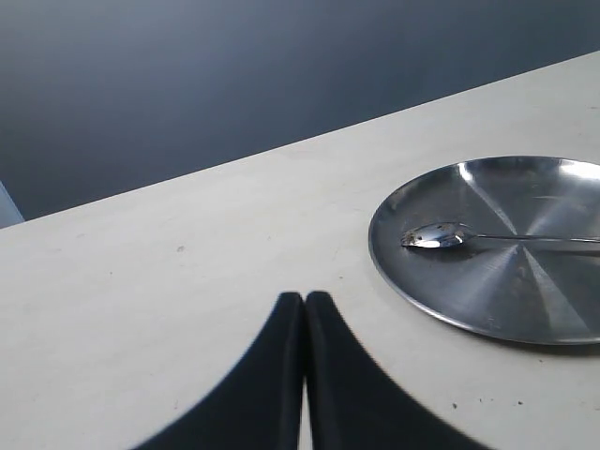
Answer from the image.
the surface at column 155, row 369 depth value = 0.374 m.
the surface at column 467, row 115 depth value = 0.691 m.
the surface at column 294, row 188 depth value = 0.589 m.
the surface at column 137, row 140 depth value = 1.012 m.
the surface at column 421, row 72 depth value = 1.114 m.
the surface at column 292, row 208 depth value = 0.548 m.
